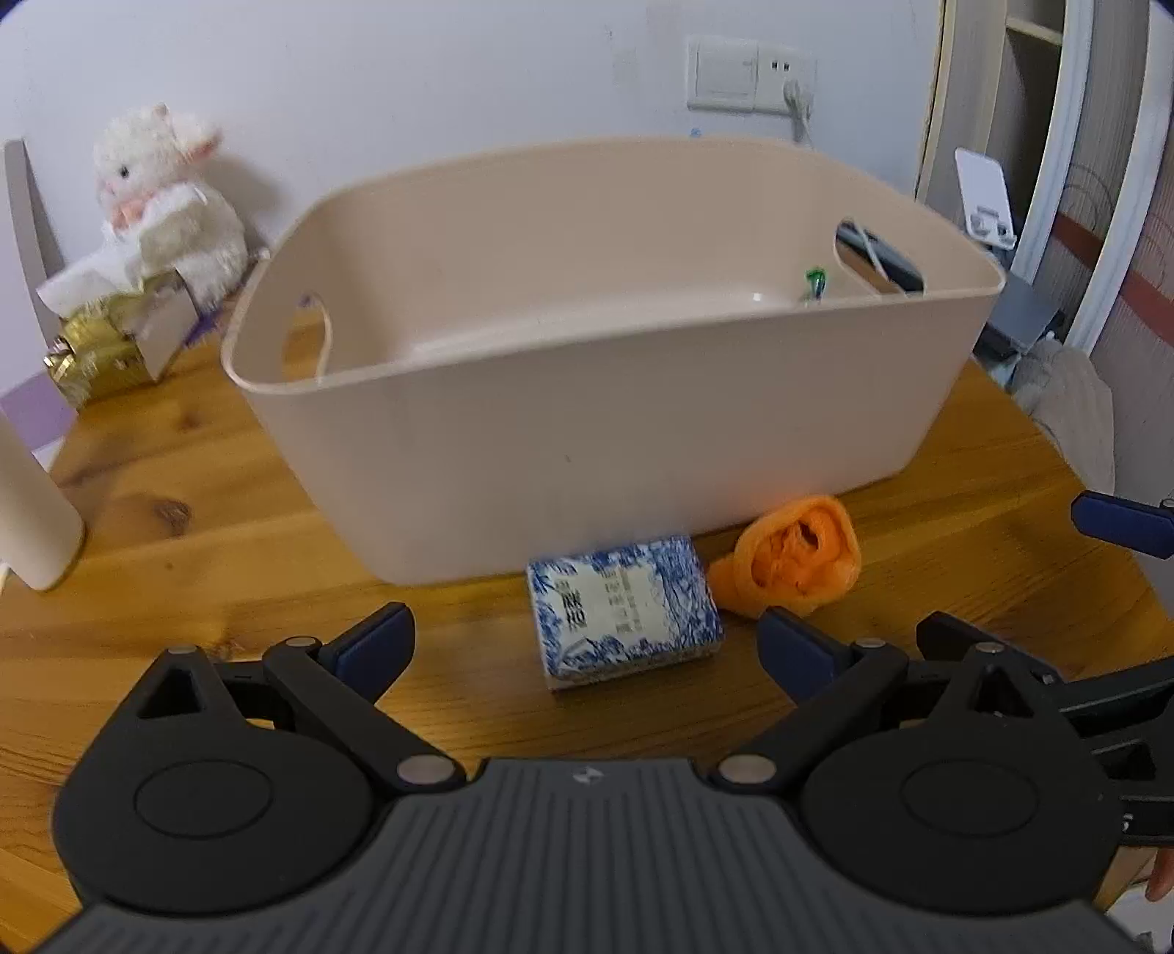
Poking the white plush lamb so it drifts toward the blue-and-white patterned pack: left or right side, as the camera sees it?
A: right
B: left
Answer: B
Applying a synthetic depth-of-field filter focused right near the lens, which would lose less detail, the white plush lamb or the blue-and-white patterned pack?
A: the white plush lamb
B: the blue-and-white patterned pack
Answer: B
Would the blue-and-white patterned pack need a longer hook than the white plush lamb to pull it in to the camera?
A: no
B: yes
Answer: A
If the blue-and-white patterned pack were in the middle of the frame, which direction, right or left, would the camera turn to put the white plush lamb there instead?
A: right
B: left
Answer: B
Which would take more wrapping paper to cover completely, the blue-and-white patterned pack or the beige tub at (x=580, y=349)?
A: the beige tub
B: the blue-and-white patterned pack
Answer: A
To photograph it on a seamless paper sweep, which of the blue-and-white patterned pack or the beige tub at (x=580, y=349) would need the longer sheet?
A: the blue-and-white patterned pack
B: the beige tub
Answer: B
